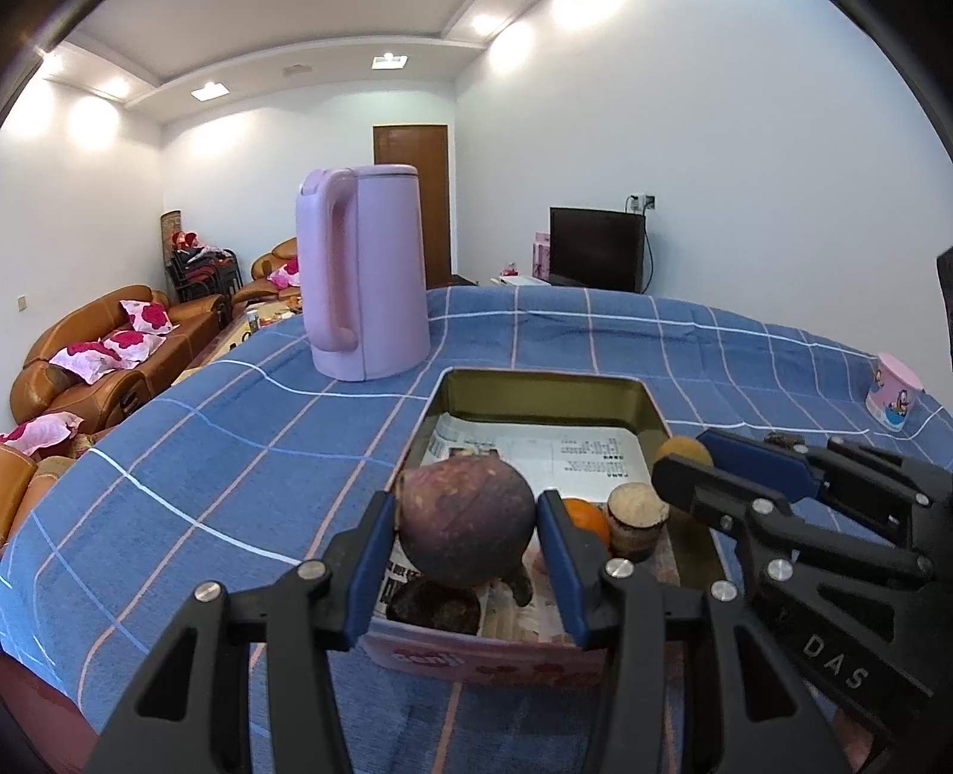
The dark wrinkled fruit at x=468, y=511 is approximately 42 mm in width.
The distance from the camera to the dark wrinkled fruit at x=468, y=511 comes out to 103 mm.
